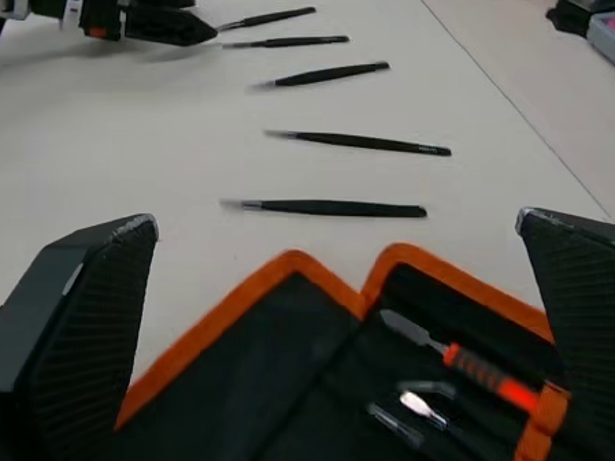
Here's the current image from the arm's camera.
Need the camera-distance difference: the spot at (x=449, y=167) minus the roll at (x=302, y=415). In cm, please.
The front-to-back separation from the roll at (x=302, y=415) back to the spot at (x=449, y=167) is 12.2 cm.
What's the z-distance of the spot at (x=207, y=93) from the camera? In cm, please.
The spot at (x=207, y=93) is at a depth of 39.8 cm.
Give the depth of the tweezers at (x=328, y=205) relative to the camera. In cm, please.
The estimated depth of the tweezers at (x=328, y=205) from the camera is 32.1 cm.
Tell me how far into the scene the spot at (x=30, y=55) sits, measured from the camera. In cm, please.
Looking through the camera, the spot at (x=30, y=55) is about 42.2 cm away.
